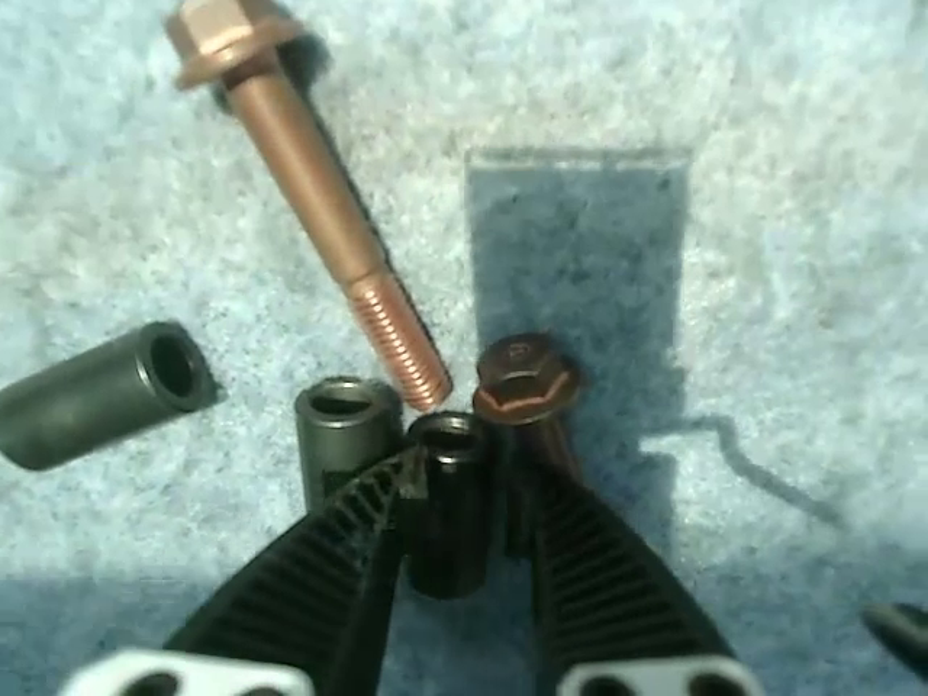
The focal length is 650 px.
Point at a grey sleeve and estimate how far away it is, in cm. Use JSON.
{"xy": [345, 427], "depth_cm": 11.5}
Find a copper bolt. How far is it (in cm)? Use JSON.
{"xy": [306, 190], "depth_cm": 10.3}
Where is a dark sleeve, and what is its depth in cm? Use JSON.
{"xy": [447, 500], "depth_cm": 11.4}
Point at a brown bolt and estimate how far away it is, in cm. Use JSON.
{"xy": [525, 383], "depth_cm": 10.8}
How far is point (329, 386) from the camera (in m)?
0.13
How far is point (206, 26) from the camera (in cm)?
8.8
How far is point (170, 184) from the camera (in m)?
0.11
